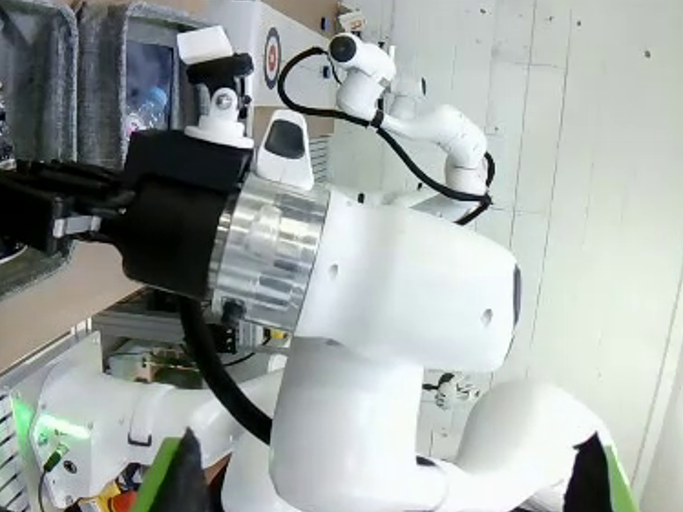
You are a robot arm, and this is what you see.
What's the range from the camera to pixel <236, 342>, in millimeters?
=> 1996
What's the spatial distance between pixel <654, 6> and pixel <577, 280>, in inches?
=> 58.2
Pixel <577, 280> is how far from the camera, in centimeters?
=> 326.7
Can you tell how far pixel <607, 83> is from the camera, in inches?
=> 121.1
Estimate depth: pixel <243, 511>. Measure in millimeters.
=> 744
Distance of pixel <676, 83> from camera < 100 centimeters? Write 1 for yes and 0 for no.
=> 0
